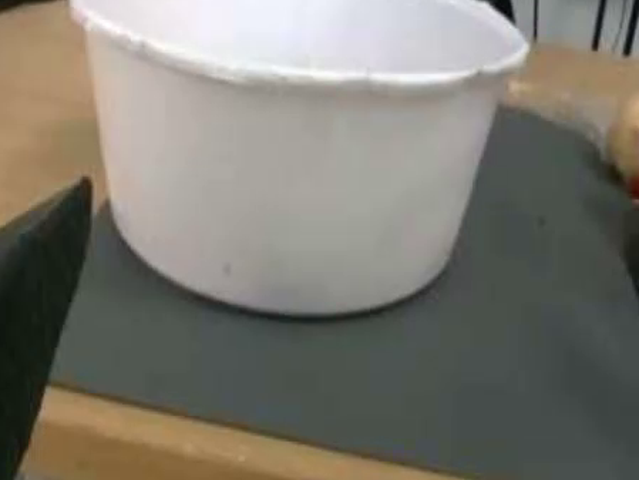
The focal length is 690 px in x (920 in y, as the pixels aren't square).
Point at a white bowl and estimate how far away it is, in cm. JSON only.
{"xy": [295, 103], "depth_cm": 26.2}
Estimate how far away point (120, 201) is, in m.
0.331
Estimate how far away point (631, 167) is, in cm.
46.1
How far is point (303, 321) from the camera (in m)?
0.316
